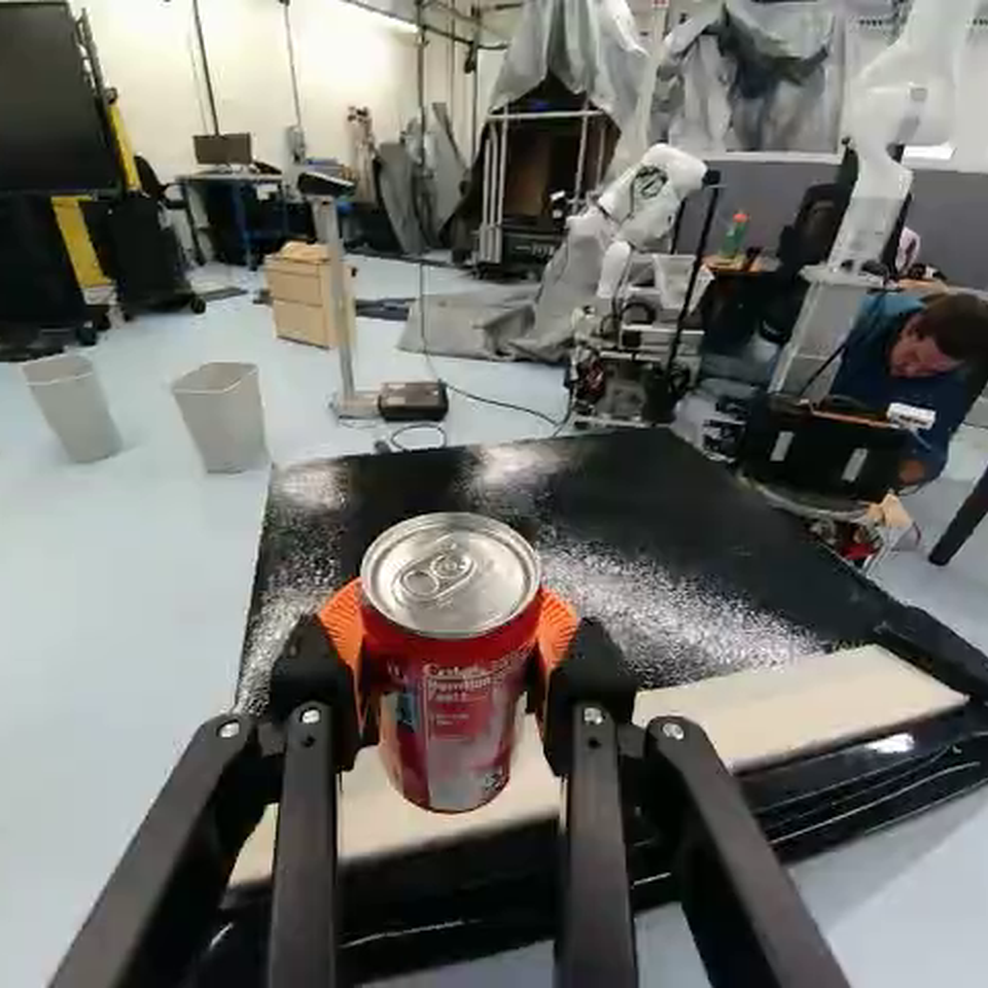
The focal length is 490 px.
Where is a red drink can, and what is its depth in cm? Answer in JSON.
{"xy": [447, 581], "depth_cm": 15.8}
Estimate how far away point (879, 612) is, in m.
0.346
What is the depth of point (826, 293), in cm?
127.6
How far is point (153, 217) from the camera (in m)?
3.666
